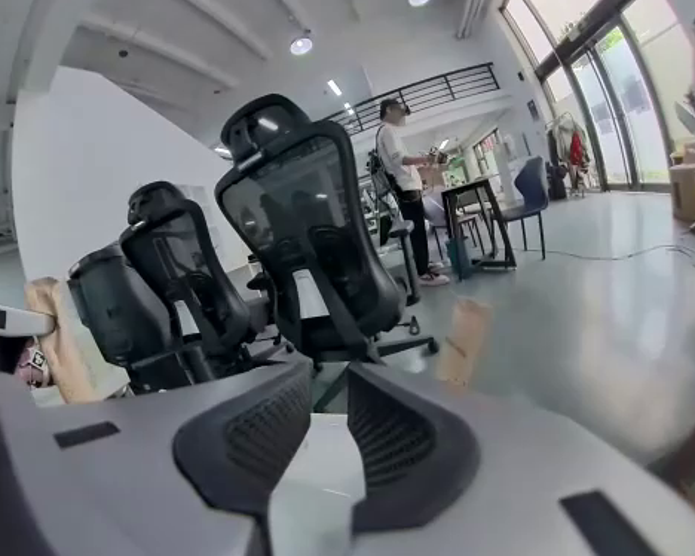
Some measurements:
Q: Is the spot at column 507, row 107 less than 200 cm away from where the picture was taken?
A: No
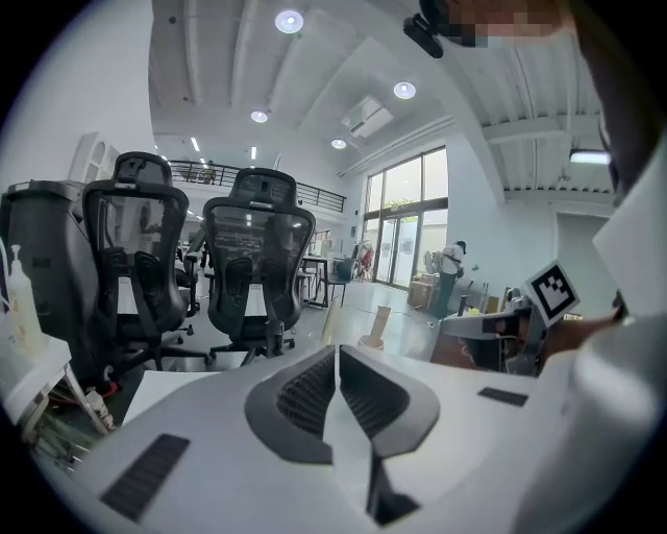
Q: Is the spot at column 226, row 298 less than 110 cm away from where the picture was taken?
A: Yes
